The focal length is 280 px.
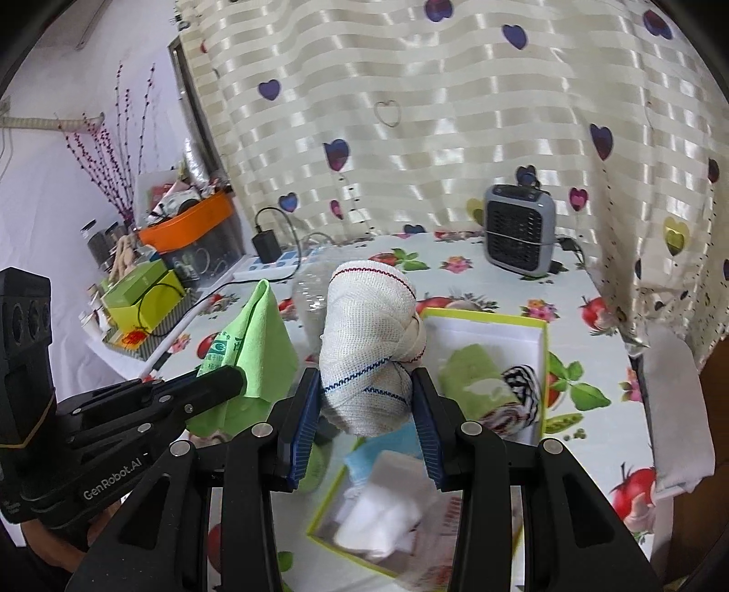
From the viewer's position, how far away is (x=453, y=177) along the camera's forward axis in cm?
46.9

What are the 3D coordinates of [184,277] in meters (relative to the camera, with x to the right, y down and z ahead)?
(-0.494, -0.079, 0.661)

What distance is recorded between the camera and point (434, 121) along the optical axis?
409mm

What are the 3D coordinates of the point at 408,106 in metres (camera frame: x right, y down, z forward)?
(0.081, -0.351, 0.398)

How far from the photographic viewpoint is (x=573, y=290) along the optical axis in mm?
333

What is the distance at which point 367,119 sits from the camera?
41.8 cm

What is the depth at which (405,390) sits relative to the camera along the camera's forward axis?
11.3cm

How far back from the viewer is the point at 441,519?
0.129 m

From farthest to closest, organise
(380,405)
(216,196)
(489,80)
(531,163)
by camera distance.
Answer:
(216,196), (531,163), (489,80), (380,405)

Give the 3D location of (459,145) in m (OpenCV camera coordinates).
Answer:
(0.175, -0.289, 0.426)

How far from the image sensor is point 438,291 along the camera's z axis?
1.369 ft

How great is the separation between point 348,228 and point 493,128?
38.2 cm

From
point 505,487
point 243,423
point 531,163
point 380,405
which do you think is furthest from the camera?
point 531,163

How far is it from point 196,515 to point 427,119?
0.551 meters

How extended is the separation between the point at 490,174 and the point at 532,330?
0.317 metres

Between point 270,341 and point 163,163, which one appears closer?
point 270,341

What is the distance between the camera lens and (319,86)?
397 millimetres

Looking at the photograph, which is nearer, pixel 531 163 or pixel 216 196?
pixel 531 163

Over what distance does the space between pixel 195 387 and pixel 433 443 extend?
0.117m

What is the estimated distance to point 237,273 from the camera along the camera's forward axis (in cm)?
61.8

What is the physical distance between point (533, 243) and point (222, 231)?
745 mm

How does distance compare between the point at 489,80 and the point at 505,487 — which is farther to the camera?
the point at 489,80

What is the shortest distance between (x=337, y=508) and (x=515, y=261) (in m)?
0.399
